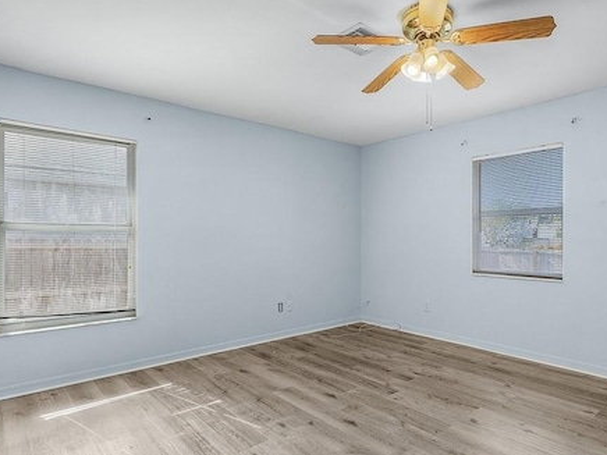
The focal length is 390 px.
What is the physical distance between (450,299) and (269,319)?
2.16m

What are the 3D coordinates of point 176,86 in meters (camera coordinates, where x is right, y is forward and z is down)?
(-1.08, 3.64, -1.23)

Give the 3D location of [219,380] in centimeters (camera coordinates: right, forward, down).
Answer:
(-70, 343, 132)

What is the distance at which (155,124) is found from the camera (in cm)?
402

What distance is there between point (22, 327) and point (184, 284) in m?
1.26

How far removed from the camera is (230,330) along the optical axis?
14.4ft

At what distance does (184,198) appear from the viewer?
4.16 metres

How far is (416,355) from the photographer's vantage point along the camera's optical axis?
12.7 ft

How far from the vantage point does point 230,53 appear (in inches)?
115

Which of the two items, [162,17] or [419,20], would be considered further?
[162,17]

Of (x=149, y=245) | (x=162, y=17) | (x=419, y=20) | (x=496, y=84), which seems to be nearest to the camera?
(x=419, y=20)

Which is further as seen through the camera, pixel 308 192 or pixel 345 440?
pixel 308 192

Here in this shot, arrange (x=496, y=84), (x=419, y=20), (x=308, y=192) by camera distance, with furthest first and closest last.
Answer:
(x=308, y=192) > (x=496, y=84) > (x=419, y=20)

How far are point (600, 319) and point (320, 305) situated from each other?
10.4 feet

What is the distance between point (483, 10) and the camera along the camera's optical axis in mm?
2152

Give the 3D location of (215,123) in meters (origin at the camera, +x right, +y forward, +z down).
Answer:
(-0.91, 4.38, -1.11)

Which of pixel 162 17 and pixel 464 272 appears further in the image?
pixel 464 272

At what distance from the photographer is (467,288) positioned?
4173 millimetres

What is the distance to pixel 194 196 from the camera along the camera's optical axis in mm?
4214

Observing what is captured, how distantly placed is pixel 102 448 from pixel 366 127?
385cm

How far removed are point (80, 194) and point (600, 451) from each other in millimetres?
4296

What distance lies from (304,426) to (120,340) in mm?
2084

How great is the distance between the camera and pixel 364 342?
4.43 meters
